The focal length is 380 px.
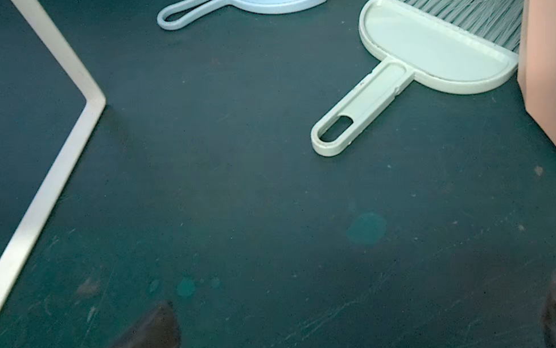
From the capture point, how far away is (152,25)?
319 millimetres

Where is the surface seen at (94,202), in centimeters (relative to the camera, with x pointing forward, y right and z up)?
(23.3, -9.5, -1.2)

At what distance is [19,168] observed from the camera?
0.257 metres

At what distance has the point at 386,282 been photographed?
178mm

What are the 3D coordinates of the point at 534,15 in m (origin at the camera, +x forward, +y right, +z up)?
(0.164, 0.129, 0.074)

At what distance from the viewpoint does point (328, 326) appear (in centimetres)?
17.4

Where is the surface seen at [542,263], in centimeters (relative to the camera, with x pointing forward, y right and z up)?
(16.6, 12.4, -4.0)

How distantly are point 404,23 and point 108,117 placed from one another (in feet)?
0.676

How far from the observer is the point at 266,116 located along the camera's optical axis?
0.246 m

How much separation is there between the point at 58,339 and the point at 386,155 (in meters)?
0.169

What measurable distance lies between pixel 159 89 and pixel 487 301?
0.231m

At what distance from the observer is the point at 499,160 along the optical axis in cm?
19.5

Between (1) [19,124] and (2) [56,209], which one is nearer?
(2) [56,209]

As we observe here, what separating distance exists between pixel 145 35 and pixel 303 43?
0.413ft

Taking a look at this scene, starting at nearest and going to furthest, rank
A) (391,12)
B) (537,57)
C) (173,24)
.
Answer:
(537,57) < (391,12) < (173,24)

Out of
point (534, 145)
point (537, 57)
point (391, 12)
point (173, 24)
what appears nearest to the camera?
point (537, 57)

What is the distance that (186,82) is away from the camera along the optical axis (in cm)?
27.5

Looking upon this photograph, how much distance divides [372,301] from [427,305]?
24 mm

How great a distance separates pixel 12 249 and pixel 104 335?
0.070m

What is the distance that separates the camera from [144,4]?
33.8 cm

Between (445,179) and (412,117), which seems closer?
(445,179)

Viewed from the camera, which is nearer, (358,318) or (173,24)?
(358,318)

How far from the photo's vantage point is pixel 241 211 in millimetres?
213
